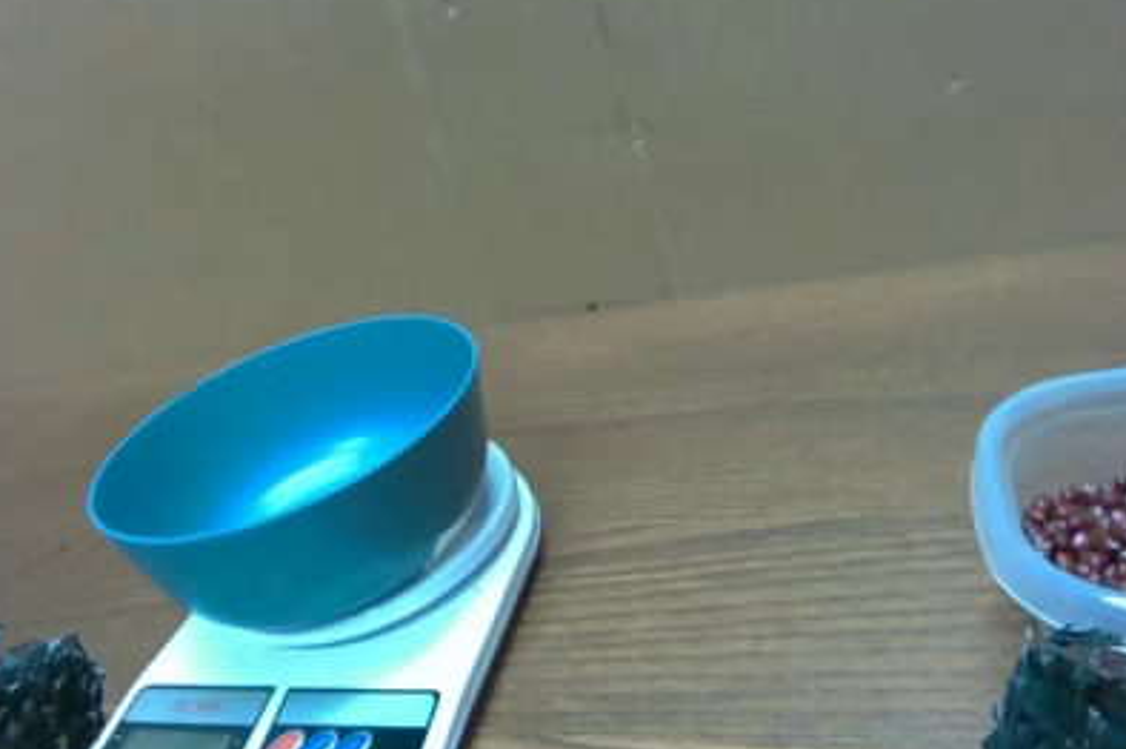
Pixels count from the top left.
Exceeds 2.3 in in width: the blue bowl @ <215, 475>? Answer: Yes
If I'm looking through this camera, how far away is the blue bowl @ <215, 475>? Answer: About 44.0 cm from the camera.
